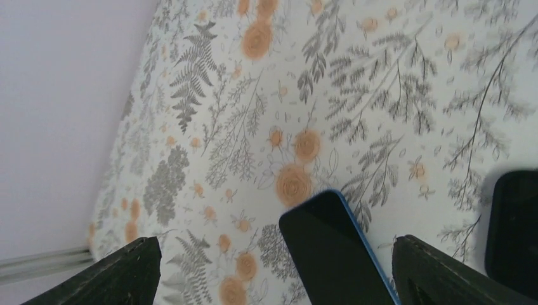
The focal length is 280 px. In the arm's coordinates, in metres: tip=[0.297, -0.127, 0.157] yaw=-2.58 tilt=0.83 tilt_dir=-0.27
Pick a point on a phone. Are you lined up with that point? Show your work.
Phone: pixel (341, 272)
Where the gripper would land if lowered straight down: (391, 216)
Error right in the image ≈ -0.042 m
Error up in the image ≈ -0.046 m
Image right, in the arm's axes = (cos(yaw), sin(yaw)) = (cos(-2.58), sin(-2.58)) = (-0.846, -0.533)
Image up, in the arm's axes = (-sin(yaw), cos(yaw)) = (0.533, -0.846)
Move = error right · image right + error up · image up = -0.042 · (-0.846, -0.533) + (-0.046) · (0.533, -0.846) = (0.011, 0.061) m
New position = tip + move = (0.297, -0.127) + (0.011, 0.061) = (0.308, -0.066) m
Distance to move = √(0.011² + 0.061²) = 0.062 m
Lined up (within 0.02 m)? 0.062 ≥ 0.02, so no
